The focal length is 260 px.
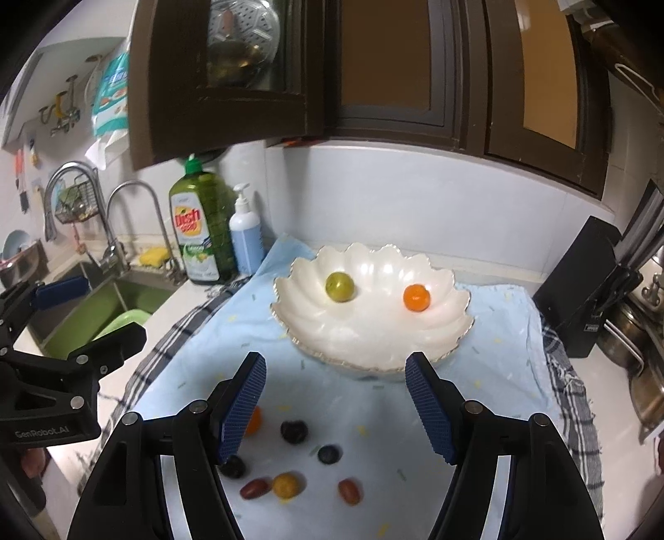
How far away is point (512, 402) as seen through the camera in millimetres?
250

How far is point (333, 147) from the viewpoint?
389 mm

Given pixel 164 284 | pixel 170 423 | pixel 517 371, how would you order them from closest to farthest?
pixel 170 423, pixel 517 371, pixel 164 284

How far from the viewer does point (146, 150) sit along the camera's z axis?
16.0cm

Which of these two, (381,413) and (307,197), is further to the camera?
(307,197)

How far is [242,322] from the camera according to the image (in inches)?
15.10

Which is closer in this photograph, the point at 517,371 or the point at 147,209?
the point at 517,371

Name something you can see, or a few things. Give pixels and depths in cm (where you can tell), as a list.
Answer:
- yellow fruit [285,485]: 17.7 cm
- black box [581,286]
- white scalloped bowl [373,332]: 36.9 cm
- small orange fruit [416,298]: 38.5 cm
- light blue cloth [373,416]: 25.9 cm
- green fruit [339,286]: 39.9 cm

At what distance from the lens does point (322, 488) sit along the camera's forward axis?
18.9 centimetres

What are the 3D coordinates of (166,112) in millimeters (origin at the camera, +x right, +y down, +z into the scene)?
(-154, -157, 153)

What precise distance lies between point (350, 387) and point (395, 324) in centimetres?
13.0

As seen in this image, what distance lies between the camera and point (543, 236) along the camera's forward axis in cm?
37.8

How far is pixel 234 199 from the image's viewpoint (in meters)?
0.457

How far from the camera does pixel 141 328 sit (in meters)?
0.113

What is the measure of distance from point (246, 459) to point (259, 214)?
1.419 ft

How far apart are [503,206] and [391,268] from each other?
0.246 metres

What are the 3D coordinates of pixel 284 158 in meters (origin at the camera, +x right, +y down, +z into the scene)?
(-0.093, -0.228, 0.414)

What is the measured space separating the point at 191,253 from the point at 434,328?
44.3 centimetres
